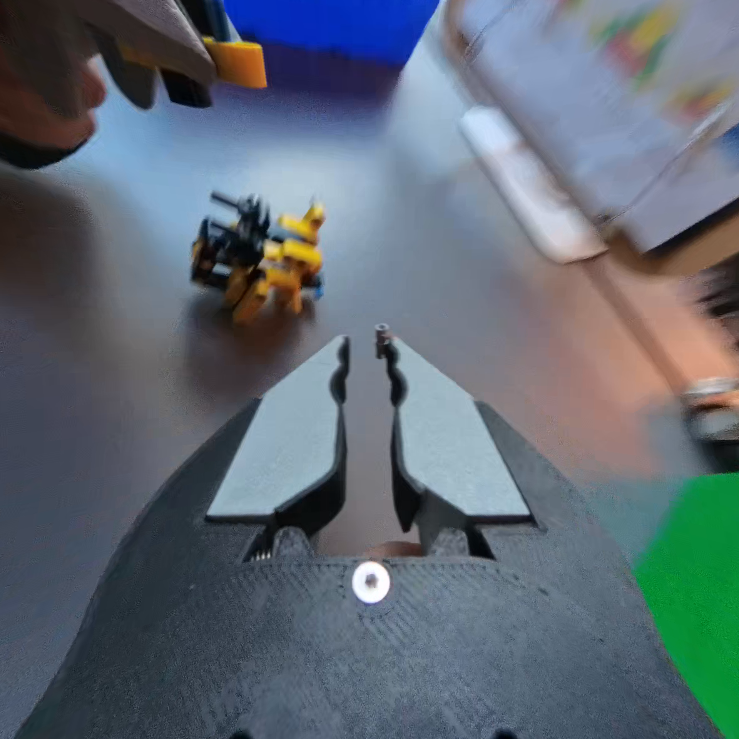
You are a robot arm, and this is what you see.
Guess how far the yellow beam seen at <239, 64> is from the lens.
Depth: 8.3 cm.
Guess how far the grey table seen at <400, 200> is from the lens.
Depth: 28.3 cm.
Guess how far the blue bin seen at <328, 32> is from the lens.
Depth: 30.6 cm.
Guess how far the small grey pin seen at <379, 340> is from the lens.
Depth: 14.1 cm.
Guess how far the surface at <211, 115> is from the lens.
Depth: 23.5 cm.
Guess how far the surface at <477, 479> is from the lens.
Depth: 7.2 cm.
